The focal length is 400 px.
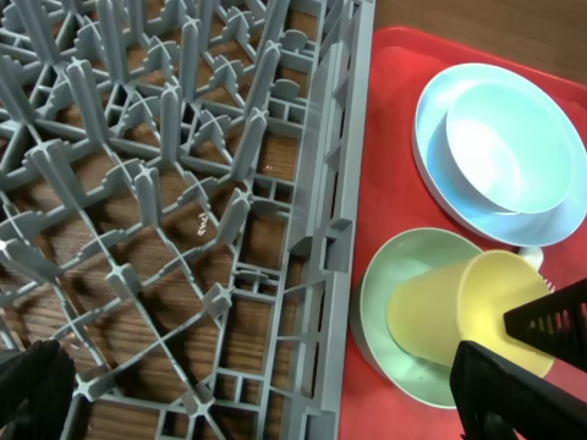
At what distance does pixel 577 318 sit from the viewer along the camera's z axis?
8.60 inches

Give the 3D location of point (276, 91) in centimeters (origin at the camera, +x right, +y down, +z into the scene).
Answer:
(-1.4, -10.6, 32.6)

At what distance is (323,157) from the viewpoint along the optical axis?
27.6 centimetres

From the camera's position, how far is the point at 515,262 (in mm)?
251

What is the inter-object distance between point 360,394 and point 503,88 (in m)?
0.30

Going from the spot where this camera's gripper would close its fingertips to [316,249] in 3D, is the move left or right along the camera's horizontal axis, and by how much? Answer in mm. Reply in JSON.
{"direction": "right", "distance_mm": 22}

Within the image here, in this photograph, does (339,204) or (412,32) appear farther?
(412,32)

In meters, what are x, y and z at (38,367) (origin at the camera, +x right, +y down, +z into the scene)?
(-0.053, 0.031, 0.078)

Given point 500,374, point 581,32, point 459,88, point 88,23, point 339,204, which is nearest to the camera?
point 500,374

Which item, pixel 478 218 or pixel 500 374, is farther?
pixel 478 218

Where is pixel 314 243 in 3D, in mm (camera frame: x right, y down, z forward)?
(13, 15, 251)

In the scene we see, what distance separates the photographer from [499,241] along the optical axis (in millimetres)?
362

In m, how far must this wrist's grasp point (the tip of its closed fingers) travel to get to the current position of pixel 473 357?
0.05

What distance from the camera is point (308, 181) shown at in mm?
283

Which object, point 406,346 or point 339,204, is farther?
point 406,346

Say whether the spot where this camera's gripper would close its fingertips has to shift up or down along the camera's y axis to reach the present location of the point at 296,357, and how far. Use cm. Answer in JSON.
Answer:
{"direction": "down", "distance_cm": 4.8}

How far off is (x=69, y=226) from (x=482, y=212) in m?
0.33

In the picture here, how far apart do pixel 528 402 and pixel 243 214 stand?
7.03 inches

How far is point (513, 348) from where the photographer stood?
0.830 ft

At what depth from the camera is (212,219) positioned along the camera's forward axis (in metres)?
0.29

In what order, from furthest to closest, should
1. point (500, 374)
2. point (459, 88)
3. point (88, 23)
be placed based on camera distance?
point (459, 88) → point (88, 23) → point (500, 374)

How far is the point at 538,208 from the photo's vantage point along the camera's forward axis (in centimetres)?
35.7

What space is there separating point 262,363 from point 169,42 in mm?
249

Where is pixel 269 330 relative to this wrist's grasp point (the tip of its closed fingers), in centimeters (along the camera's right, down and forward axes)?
(-0.9, 4.4, 18.6)

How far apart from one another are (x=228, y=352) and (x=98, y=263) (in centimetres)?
10.8

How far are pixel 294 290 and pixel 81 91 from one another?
177 millimetres

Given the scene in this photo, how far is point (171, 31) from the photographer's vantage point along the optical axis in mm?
333
